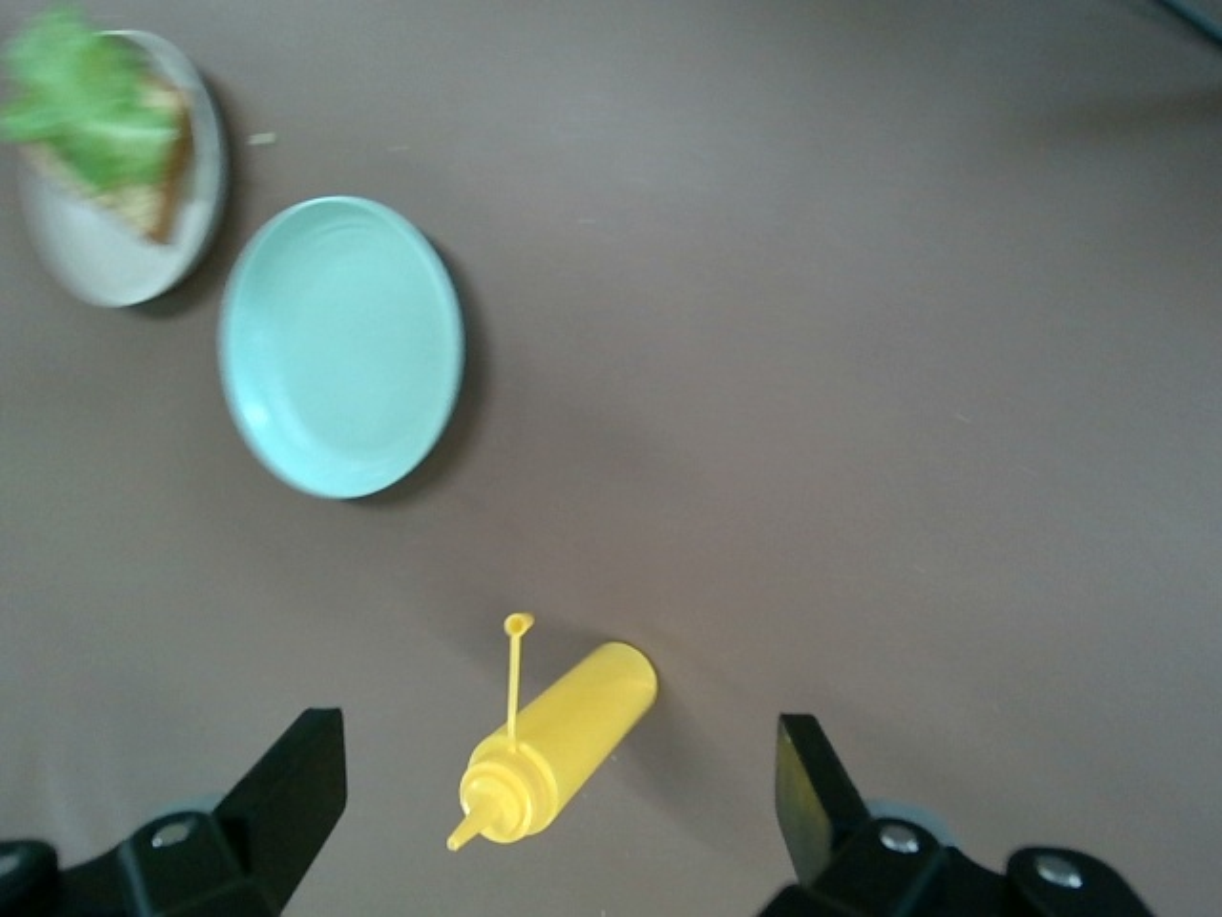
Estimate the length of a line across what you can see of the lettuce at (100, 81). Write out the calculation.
Actual size ≈ 9.7 cm
Edge pixels: (59, 157), (123, 40)
Apparent size = √((123 − 59)² + (157 − 40)²) = 133 px
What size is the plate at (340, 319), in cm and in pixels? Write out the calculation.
Actual size ≈ 19.8 cm
Edge pixels: (340, 197), (340, 497)
Apparent size = 497 − 197 = 300 px
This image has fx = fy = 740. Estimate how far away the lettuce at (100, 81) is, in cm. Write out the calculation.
Depth = focal length × actual size / apparent size = 740 × 9.7 / 133 = 54.0 cm
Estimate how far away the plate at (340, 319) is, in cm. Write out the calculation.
Depth = focal length × actual size / apparent size = 740 × 19.8 / 300 = 48.8 cm
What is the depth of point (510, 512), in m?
0.481
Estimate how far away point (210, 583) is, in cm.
59.6
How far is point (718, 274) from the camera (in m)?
0.413
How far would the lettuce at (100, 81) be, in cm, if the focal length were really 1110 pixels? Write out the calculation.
Depth = focal length × actual size / apparent size = 1110 × 9.7 / 133 = 81.0 cm
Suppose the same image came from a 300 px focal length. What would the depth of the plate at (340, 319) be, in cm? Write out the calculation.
Depth = focal length × actual size / apparent size = 300 × 19.8 / 300 = 19.8 cm
